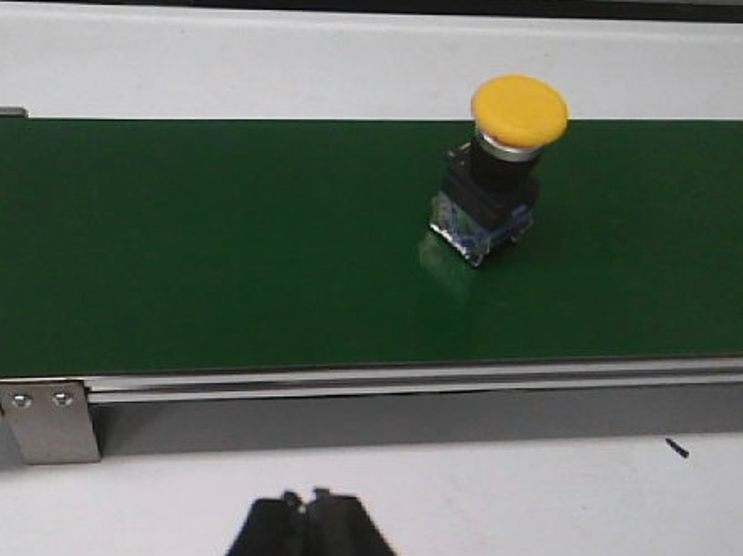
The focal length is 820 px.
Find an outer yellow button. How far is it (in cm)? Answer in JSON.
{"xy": [516, 110], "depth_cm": 32.4}
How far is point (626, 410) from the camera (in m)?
0.423
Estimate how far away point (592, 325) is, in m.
0.361
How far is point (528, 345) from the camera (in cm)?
35.2
